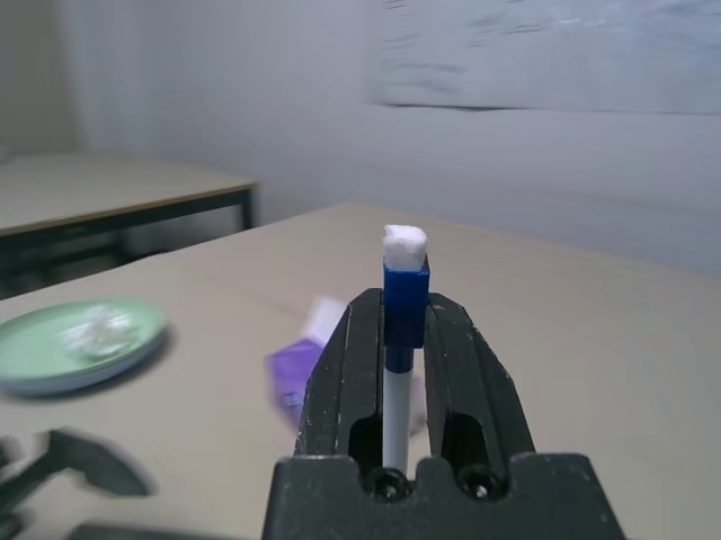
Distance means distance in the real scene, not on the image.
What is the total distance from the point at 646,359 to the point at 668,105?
0.864 metres

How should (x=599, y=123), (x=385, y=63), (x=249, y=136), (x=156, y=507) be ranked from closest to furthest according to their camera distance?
1. (x=156, y=507)
2. (x=599, y=123)
3. (x=385, y=63)
4. (x=249, y=136)

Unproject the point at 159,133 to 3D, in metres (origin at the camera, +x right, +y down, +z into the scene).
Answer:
(-1.116, -0.764, 2.493)

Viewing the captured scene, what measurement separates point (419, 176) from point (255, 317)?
1.067 meters

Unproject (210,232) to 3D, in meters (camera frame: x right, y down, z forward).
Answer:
(-0.811, -0.199, 2.451)

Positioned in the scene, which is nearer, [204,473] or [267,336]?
[204,473]

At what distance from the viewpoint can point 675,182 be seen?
1136 mm

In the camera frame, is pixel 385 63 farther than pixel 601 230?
Yes

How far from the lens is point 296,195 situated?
195.6 centimetres

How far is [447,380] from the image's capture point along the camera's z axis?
0.285 feet

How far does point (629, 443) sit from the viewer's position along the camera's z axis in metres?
0.424

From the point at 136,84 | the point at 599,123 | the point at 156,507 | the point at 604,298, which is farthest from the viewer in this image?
the point at 136,84

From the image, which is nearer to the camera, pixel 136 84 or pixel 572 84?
pixel 572 84

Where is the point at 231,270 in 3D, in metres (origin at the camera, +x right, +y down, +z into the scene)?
(-0.232, 0.004, 0.824)

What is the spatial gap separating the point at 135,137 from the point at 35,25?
0.828m

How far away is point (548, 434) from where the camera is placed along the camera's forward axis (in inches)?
17.01

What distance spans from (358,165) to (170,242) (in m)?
1.280

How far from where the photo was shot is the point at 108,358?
1.693 feet

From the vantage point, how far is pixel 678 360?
56.9cm

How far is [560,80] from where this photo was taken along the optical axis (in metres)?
1.237

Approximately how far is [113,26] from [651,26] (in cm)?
265.6

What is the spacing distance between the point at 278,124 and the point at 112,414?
1668mm

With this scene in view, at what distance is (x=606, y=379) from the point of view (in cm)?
52.3
